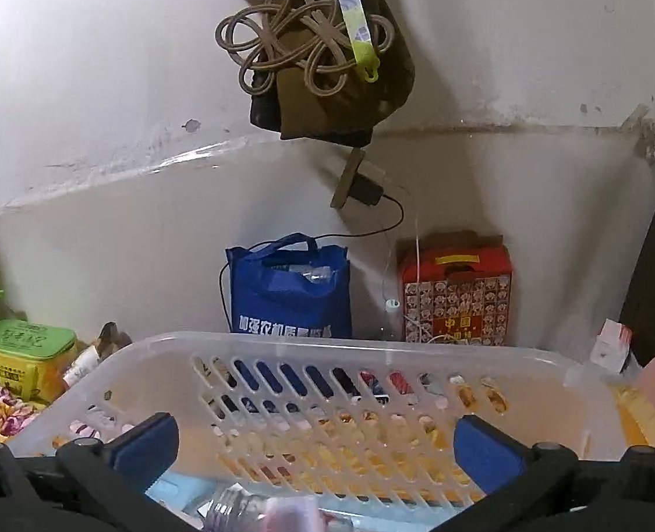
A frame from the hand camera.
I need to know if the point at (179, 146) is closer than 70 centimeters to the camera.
No
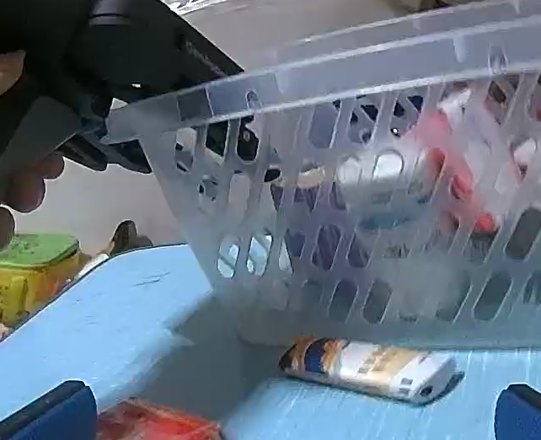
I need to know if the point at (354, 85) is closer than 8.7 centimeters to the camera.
No
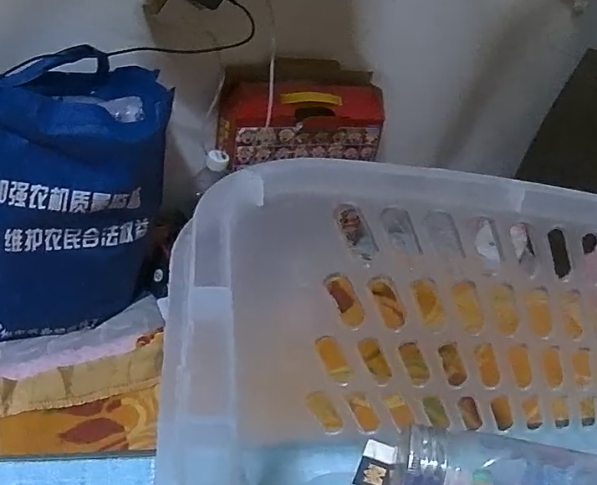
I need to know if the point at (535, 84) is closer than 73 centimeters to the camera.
No
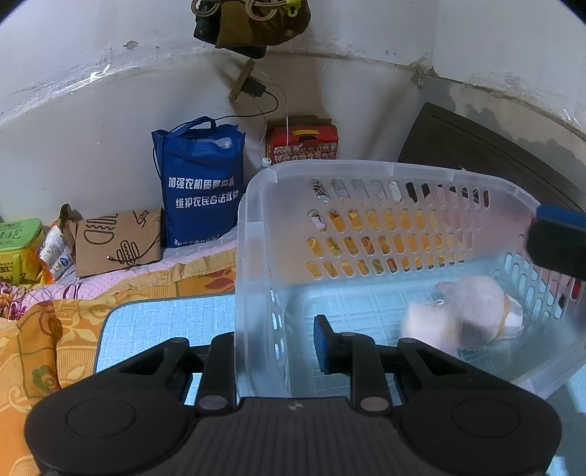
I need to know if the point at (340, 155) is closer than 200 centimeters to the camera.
Yes
